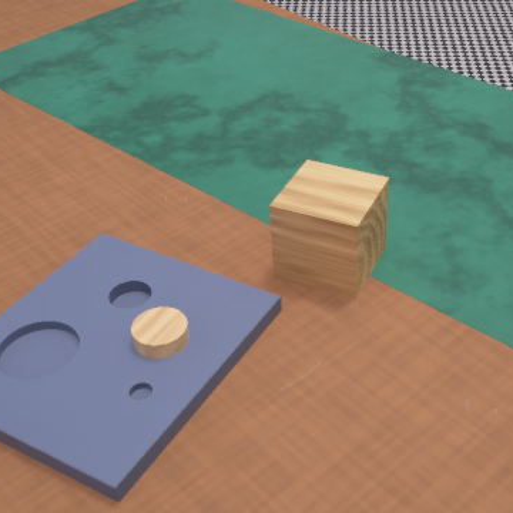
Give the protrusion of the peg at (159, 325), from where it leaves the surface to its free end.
7mm
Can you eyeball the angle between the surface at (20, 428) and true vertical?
89 degrees
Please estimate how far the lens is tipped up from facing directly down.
52 degrees
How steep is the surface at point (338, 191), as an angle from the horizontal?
0 degrees
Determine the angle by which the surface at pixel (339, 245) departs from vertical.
0 degrees
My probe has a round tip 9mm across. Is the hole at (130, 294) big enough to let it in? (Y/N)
Y
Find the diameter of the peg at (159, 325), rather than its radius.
22mm
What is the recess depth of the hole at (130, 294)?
6mm
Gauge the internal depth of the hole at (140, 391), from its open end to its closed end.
3mm
